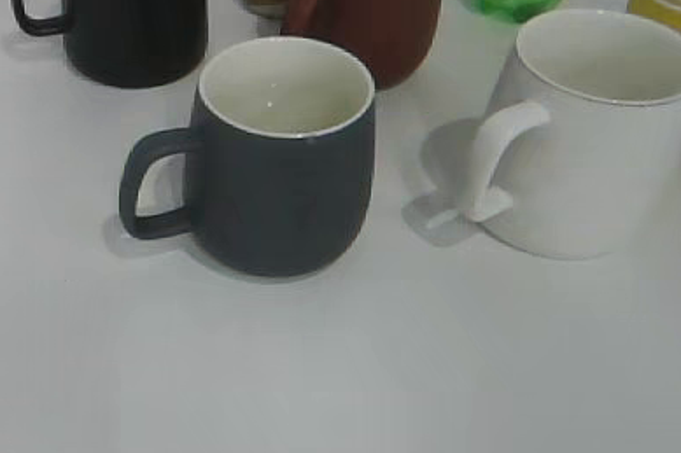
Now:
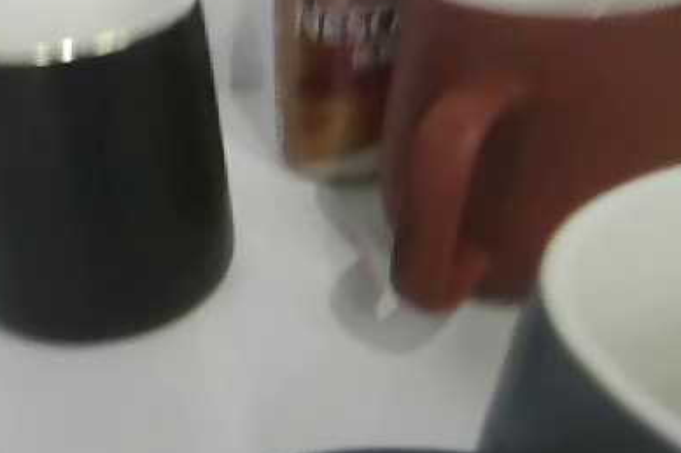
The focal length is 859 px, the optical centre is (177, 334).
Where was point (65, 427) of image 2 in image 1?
[117, 124]
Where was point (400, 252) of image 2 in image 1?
hidden
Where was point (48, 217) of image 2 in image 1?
[116, 22]
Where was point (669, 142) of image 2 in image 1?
[405, 16]
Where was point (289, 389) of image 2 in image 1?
hidden
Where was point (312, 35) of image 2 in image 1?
out of view
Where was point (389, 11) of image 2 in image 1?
out of view
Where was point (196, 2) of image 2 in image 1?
out of view
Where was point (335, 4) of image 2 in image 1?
out of view
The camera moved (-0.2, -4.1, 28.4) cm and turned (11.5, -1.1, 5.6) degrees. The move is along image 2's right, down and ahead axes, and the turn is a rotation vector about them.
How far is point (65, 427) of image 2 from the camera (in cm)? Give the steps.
In image 1: (117, 124)
Lens distortion: small
Without the rotation = (117, 124) rotated by (-11.5, 1.1, -5.6) degrees = (124, 306)
Disparity in y = 306 - 427 = -121 px
Pixels from centre = 306 - 334 = -28 px
Depth = (focal length × move down - pixels from centre × move ahead) / disparity = (859 × (-4.1) - (-28) × 28.4) / (-121) = (-3521.9 - (-795.2)) / (-121) = -2726.7 / (-121) = 22.5 cm
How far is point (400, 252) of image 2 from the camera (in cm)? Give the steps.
In image 1: hidden, so can't triangulate
Depth by eye ≈ 22.4 cm
